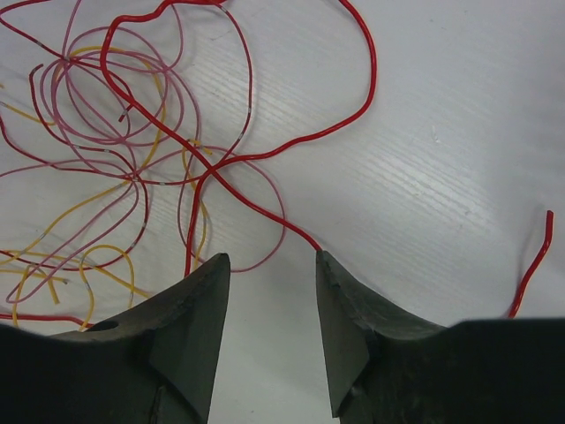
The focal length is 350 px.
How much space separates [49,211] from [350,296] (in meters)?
0.194

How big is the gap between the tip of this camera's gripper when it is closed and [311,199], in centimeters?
5.4

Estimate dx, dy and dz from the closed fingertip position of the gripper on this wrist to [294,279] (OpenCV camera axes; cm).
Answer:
(1.1, 1.8, 5.0)

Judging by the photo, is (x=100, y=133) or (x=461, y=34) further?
(x=100, y=133)

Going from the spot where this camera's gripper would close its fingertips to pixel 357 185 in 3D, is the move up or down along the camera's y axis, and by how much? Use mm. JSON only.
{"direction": "up", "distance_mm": 35}

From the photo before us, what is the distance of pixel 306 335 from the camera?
20.4 centimetres

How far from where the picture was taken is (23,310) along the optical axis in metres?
0.217

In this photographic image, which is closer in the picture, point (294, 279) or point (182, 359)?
point (182, 359)

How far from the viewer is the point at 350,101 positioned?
0.181 m

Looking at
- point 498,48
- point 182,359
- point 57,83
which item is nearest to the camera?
point 182,359

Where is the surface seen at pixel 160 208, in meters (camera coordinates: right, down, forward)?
(-0.071, -0.003, 0.199)

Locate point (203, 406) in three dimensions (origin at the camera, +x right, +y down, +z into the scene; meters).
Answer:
(-0.023, 0.054, 0.098)

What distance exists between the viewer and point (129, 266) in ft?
0.675

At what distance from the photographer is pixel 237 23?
179mm

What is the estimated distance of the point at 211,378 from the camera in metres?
0.104

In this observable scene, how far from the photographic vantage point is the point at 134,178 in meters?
0.197

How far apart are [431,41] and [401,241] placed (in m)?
0.103

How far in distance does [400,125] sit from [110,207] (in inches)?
6.60

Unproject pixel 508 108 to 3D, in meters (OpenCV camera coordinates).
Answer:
(0.114, -0.054, 0.175)

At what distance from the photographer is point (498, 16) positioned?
0.168 m

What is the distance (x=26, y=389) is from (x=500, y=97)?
0.209m

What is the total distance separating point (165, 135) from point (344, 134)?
98 mm

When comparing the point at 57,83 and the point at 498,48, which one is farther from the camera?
the point at 57,83

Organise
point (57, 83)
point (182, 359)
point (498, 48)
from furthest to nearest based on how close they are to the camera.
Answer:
1. point (57, 83)
2. point (498, 48)
3. point (182, 359)

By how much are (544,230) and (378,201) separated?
8.9 centimetres

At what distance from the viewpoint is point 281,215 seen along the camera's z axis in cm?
19.4

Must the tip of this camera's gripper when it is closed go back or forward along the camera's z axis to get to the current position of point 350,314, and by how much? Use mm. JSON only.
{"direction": "back", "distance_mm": 69}
